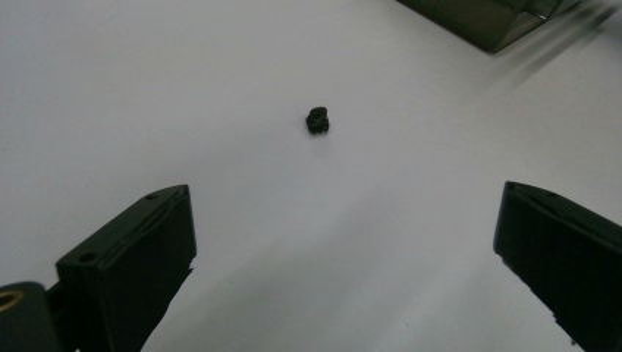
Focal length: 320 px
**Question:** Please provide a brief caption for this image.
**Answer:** Small dark object before an open gripper

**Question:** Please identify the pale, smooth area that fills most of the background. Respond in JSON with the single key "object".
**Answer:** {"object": "white surface"}

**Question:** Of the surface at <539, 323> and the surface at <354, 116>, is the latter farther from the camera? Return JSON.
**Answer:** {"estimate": true}

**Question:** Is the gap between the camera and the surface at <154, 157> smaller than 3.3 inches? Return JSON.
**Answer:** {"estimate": false}

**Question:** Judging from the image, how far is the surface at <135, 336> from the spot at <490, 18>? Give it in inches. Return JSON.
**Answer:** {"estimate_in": 11.5}

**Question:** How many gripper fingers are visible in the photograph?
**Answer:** Two gripper fingers are visible.

